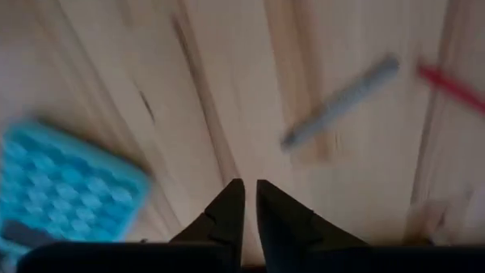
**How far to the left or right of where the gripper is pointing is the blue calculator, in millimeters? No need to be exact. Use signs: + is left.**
+143

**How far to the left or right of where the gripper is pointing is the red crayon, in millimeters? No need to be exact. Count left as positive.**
-132

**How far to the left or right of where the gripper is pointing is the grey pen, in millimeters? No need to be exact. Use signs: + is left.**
-63

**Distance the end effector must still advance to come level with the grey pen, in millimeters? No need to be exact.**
78

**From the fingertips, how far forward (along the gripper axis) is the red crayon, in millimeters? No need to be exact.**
71

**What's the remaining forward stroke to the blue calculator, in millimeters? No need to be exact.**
79

